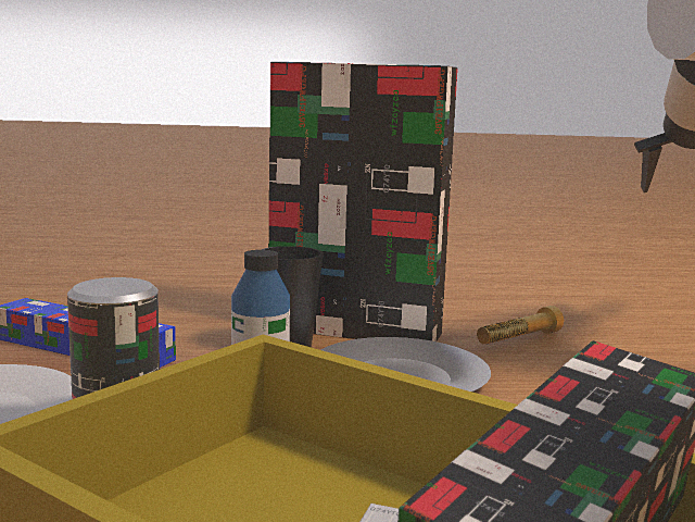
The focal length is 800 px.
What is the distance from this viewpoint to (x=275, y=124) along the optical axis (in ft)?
2.838

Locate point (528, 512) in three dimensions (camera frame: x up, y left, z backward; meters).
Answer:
(-0.094, -0.068, -0.299)

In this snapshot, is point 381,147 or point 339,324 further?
point 339,324

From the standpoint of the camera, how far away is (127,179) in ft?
7.165

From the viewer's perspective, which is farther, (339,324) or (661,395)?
(339,324)

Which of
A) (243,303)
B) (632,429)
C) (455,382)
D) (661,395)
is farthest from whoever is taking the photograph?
(455,382)

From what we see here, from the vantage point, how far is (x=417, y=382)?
56.0 centimetres

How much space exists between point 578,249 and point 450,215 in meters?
0.384

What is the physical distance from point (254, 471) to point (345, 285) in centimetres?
33.4

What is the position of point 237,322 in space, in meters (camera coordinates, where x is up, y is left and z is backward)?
(-0.054, 0.098, -0.706)

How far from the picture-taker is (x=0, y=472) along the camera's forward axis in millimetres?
421

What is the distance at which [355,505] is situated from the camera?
0.534 meters

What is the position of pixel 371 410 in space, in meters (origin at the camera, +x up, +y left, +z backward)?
(-0.109, -0.018, -0.581)

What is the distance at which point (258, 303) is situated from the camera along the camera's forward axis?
694 millimetres

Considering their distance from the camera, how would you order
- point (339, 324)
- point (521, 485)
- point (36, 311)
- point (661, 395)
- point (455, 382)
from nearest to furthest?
1. point (521, 485)
2. point (661, 395)
3. point (455, 382)
4. point (36, 311)
5. point (339, 324)

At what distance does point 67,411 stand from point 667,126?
2.193ft

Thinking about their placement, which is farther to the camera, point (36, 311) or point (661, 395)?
point (36, 311)

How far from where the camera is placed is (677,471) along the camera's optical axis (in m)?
0.399

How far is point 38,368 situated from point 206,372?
0.227 m

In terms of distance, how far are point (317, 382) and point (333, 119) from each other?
13.31 inches

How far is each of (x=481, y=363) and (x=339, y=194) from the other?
0.235m

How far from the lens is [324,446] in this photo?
615 millimetres

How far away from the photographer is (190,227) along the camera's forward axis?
151.7 cm
